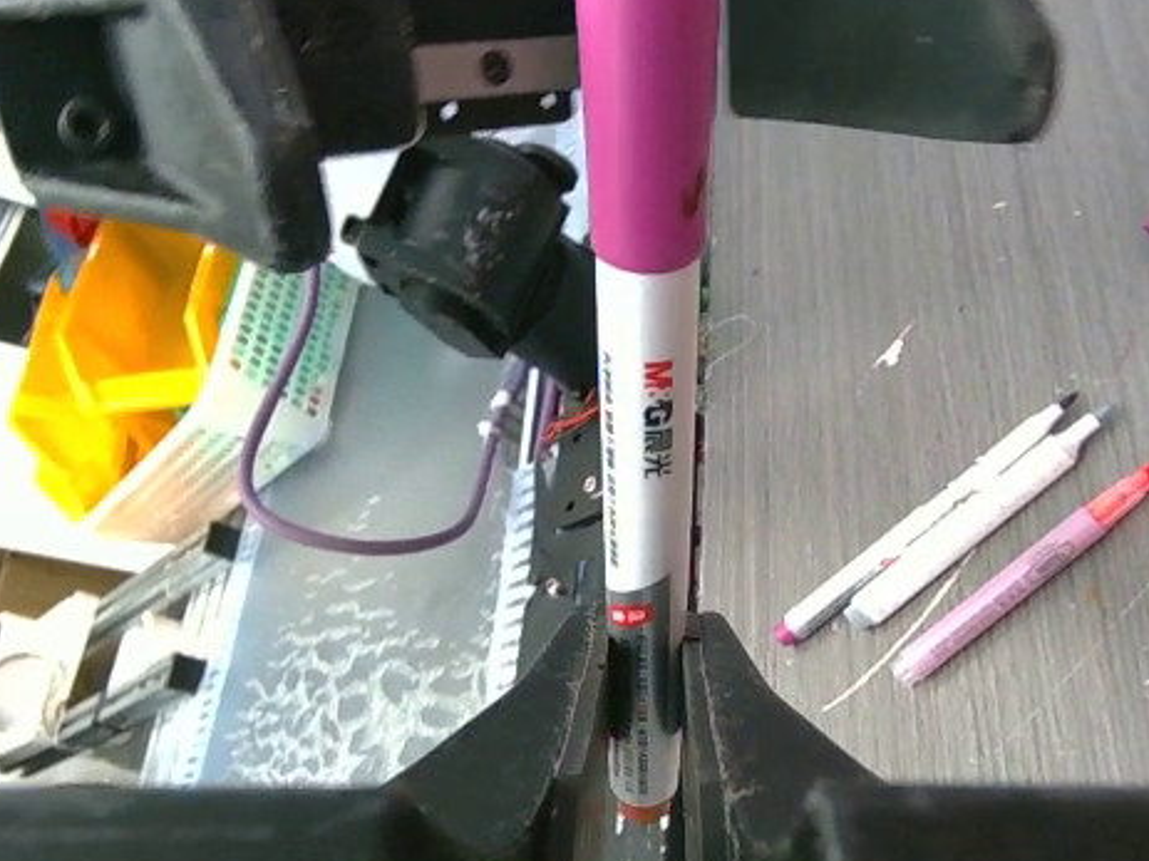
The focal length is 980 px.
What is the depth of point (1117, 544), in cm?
29.5
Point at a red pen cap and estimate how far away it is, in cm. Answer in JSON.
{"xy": [1130, 490], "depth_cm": 29.1}
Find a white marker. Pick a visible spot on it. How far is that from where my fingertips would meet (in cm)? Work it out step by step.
Where the fingertips would meet: pixel (647, 629), depth ~ 14.9 cm
White marker: pixel (986, 512), depth ~ 32.3 cm
Forward = object depth - fingertip depth = 32.3 - 14.9 = 17.4 cm
Right of the fingertips ~ 11.0 cm
Down from the fingertips ~ -1.8 cm
Total distance = sqrt(forward**2 + right**2 + down**2) = sqrt(17.4**2 + 11.0**2 + (-1.8)**2) = 20.7 cm
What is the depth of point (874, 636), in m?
0.34
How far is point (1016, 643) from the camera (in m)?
0.31
